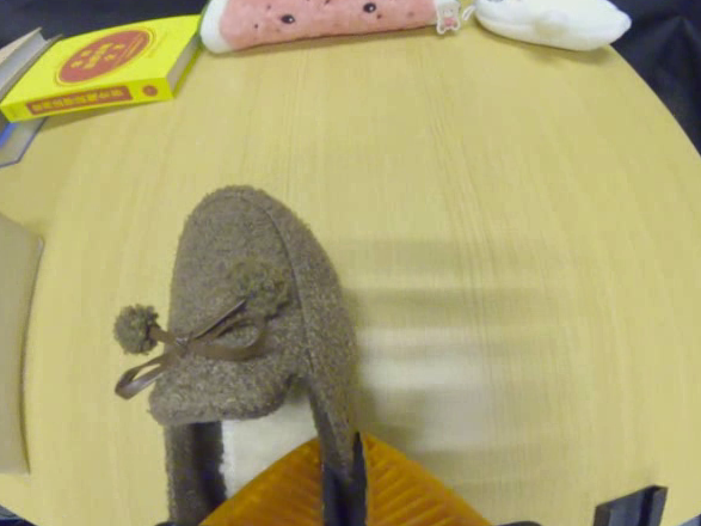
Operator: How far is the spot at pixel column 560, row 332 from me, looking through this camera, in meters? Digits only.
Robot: 0.231
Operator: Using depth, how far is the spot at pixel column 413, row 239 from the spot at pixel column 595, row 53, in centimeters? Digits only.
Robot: 47.7
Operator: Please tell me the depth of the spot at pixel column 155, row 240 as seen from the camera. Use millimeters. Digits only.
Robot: 278
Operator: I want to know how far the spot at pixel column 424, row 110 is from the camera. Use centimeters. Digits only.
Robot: 33.5
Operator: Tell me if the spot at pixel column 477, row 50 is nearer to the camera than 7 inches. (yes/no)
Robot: No
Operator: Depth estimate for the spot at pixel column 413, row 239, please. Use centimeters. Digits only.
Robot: 26.9
